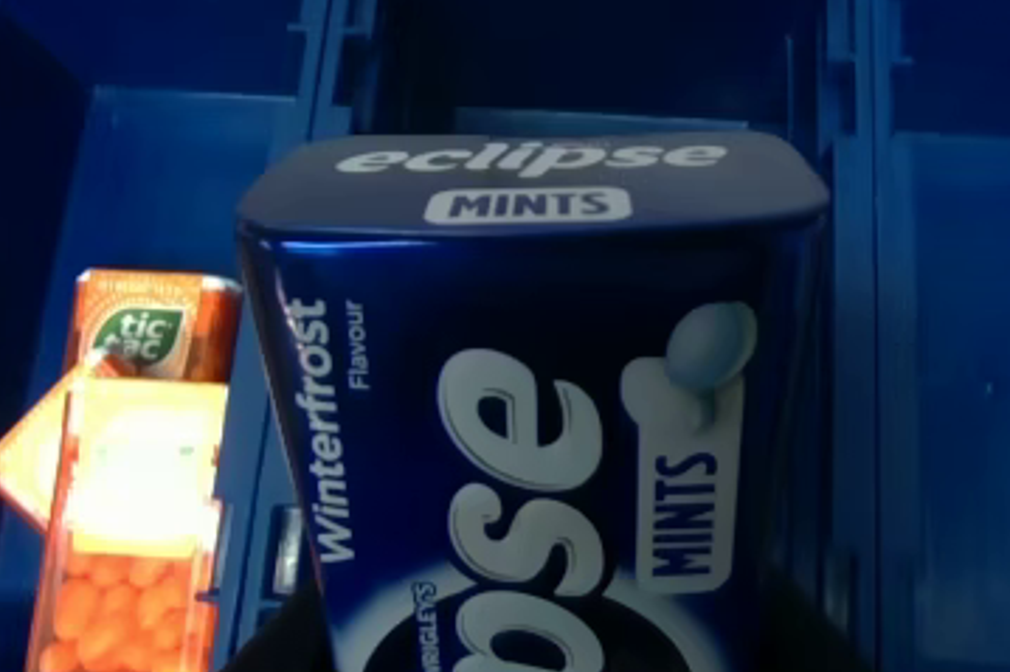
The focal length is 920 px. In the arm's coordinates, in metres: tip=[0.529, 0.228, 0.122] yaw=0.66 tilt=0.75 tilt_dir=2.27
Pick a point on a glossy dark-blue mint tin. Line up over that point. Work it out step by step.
Glossy dark-blue mint tin: at (521, 530)
Where the gripper would land: (577, 567)
Gap right in the image ≈ -0.003 m
Gap up in the image ≈ 0.003 m
Image right, in the arm's axes = (cos(yaw), sin(yaw)) = (cos(0.66), sin(0.66)) = (0.790, 0.613)
Image up, in the arm's axes = (-sin(yaw), cos(yaw)) = (-0.613, 0.790)
Move = gap right · image right + gap up · image up = -0.003 · (0.790, 0.613) + 0.003 · (-0.613, 0.790) = (-0.004, 0.001) m
New position = tip + move = (0.529, 0.228) + (-0.004, 0.001) = (0.525, 0.229) m
Distance to move = √((-0.004)² + 0.001²) = 0.004 m
Lined up to begin with (within 0.02 m)? 0.004 < 0.02, so yes
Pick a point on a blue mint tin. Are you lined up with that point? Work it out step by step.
Blue mint tin: at (535, 470)
Where the gripper would land: (577, 567)
Gap right in the image ≈ -0.001 m
Gap up in the image ≈ 0.007 m
Image right, in the arm's axes = (cos(yaw), sin(yaw)) = (cos(0.66), sin(0.66)) = (0.790, 0.613)
Image up, in the arm's axes = (-sin(yaw), cos(yaw)) = (-0.613, 0.790)
Move = gap right · image right + gap up · image up = -0.001 · (0.790, 0.613) + 0.007 · (-0.613, 0.790) = (-0.005, 0.005) m
New position = tip + move = (0.529, 0.228) + (-0.005, 0.005) = (0.524, 0.233) m
Distance to move = √((-0.005)² + 0.005²) = 0.007 m
Lined up (within 0.02 m)? 0.007 < 0.02, so yes
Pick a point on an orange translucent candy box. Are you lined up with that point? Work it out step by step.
Orange translucent candy box: at (128, 530)
Where the gripper would land: (577, 567)
Gap right in the image ≈ -0.093 m
Gap up in the image ≈ 0.000 m
Image right, in the arm's axes = (cos(yaw), sin(yaw)) = (cos(0.66), sin(0.66)) = (0.790, 0.613)
Image up, in the arm's axes = (-sin(yaw), cos(yaw)) = (-0.613, 0.790)
Move = gap right · image right + gap up · image up = -0.093 · (0.790, 0.613) + 0.000 · (-0.613, 0.790) = (-0.073, -0.057) m
New position = tip + move = (0.529, 0.228) + (-0.073, -0.057) = (0.456, 0.171) m
Distance to move = √((-0.073)² + (-0.057)²) = 0.093 m
Lined up (within 0.02 m)? 0.093 ≥ 0.02, so no
